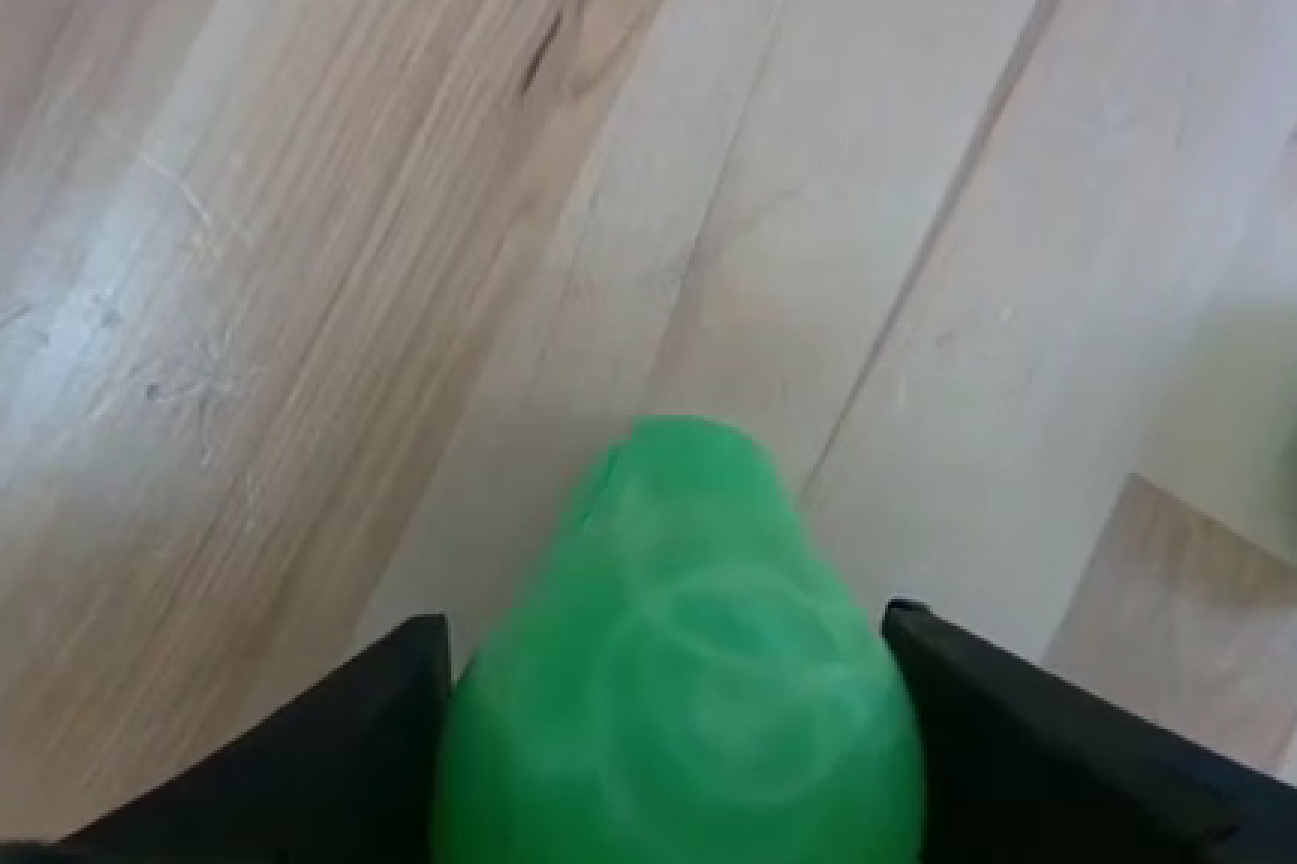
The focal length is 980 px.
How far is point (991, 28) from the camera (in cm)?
12.6
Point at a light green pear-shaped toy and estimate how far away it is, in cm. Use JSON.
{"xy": [672, 724], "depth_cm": 7.5}
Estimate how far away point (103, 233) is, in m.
0.106
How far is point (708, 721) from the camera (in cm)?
7.5
